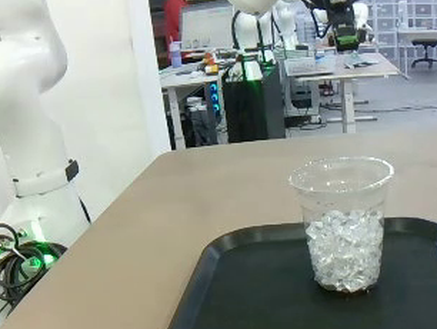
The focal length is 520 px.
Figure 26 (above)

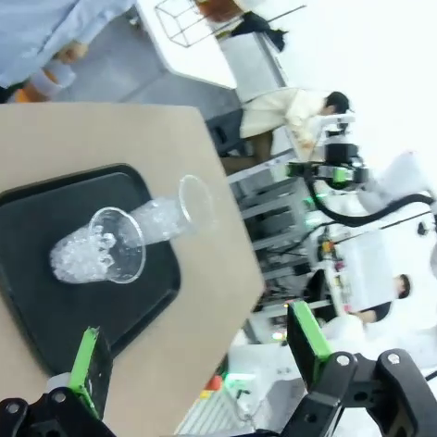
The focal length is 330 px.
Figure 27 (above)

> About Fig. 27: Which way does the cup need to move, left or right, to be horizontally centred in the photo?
Right
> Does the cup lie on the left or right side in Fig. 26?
Right
